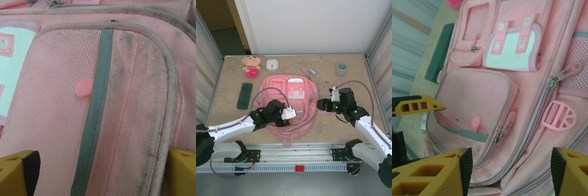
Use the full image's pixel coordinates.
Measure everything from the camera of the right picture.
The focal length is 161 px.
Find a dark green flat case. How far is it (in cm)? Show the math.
Location: (438, 57)
Endpoints: (430, 81), (451, 23)
Span in the image = √((451 - 430)² + (81 - 23)²) = 62 px
Physical span ≈ 19.6 cm
Distance from the camera = focal length × physical span / span in the image = 161 × 19.6 / 62 = 50.9 cm
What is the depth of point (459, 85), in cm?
29.4
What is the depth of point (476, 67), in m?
0.307
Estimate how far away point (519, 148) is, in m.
0.195
